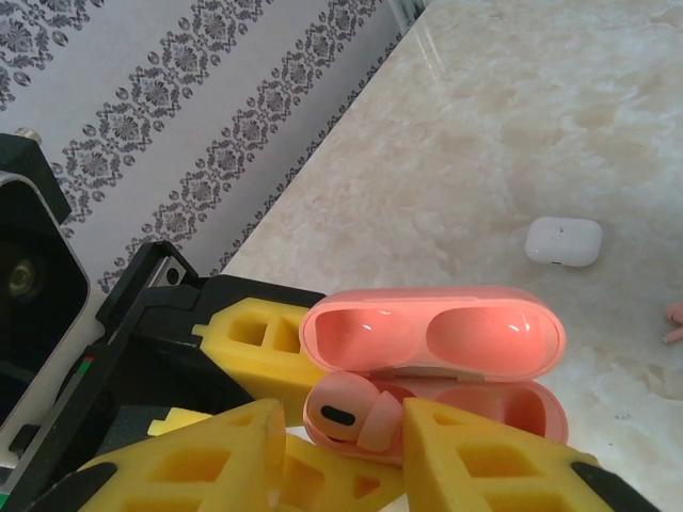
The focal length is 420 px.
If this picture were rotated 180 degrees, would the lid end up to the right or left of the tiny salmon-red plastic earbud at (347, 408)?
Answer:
left
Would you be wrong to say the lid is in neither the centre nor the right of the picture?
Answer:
yes
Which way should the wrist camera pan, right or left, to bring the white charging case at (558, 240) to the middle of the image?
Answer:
right
